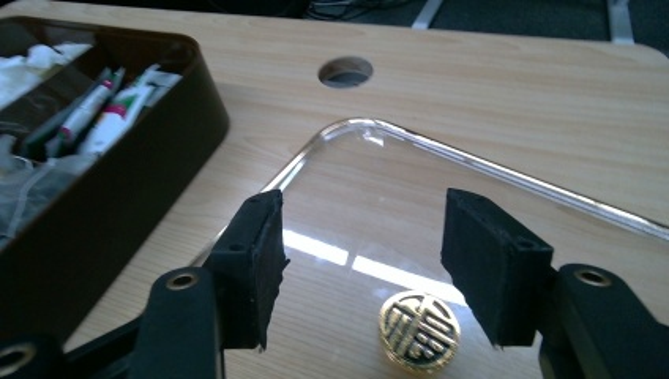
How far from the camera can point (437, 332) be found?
14.5cm

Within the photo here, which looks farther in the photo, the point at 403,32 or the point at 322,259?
the point at 403,32

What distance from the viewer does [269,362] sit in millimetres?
168

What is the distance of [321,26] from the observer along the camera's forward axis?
14.44 inches

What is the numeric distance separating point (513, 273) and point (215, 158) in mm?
231

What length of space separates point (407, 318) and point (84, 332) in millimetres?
174

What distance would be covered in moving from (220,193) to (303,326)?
11.1cm

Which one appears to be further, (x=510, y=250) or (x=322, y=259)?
(x=322, y=259)

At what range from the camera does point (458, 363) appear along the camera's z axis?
15.9 centimetres

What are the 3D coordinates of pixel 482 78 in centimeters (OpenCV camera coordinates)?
(12.3, -9.2, 28.4)

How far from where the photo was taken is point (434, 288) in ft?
0.60

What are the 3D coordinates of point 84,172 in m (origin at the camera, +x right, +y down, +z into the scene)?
(-0.126, -0.008, 0.172)

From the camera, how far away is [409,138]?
25.1cm

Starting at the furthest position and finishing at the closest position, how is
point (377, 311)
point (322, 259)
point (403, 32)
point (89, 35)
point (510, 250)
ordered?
1. point (403, 32)
2. point (89, 35)
3. point (322, 259)
4. point (377, 311)
5. point (510, 250)

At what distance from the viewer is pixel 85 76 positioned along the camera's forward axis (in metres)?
0.28

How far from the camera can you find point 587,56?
28.6 centimetres

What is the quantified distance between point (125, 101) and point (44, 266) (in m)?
0.12

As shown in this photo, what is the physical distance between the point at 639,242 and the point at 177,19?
1.594 ft

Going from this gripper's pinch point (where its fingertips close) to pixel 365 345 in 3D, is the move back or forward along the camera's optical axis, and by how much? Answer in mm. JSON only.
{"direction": "forward", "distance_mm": 56}

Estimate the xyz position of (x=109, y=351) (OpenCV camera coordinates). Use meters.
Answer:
(-0.041, 0.030, 0.062)

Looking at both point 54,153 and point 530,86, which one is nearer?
point 54,153

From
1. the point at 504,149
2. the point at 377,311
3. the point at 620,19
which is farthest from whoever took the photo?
the point at 620,19

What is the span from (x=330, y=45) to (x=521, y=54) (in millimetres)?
175

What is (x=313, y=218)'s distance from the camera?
0.22m

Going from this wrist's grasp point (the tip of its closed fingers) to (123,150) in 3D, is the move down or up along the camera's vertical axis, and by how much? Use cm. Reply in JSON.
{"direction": "up", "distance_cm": 2.8}

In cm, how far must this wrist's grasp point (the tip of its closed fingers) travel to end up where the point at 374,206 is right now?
10.8

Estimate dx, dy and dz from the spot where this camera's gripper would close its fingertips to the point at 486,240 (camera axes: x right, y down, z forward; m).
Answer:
(0.026, 0.005, -0.034)
